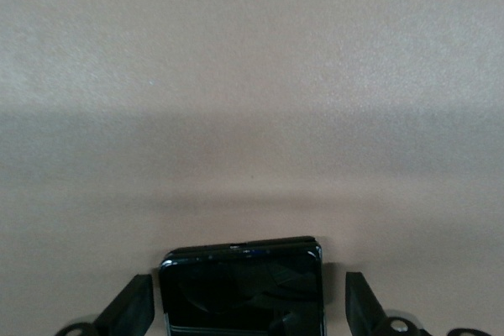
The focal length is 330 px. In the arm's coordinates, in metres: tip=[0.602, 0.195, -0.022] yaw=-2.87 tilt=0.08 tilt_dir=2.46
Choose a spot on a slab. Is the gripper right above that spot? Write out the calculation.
Slab: at (244, 304)
Spot straight below the gripper: (251, 279)
Error right in the picture: about -0.003 m
Error up in the picture: about 0.000 m
Picture right, in the arm's axes = (cos(yaw), sin(yaw)) = (cos(-2.87), sin(-2.87)) = (-0.963, -0.268)
Picture up, in the arm's axes = (-sin(yaw), cos(yaw)) = (0.268, -0.963)
Move = error right * picture right + error up * picture up = -0.003 * (-0.963, -0.268) + 0.000 * (0.268, -0.963) = (0.003, 0.001) m
New position = tip + move = (0.602, 0.195) + (0.003, 0.001) = (0.605, 0.196) m
Distance to move = sqrt(0.003^2 + 0.001^2) = 0.003 m
Lined up (within 0.02 m)? 0.003 < 0.02, so yes
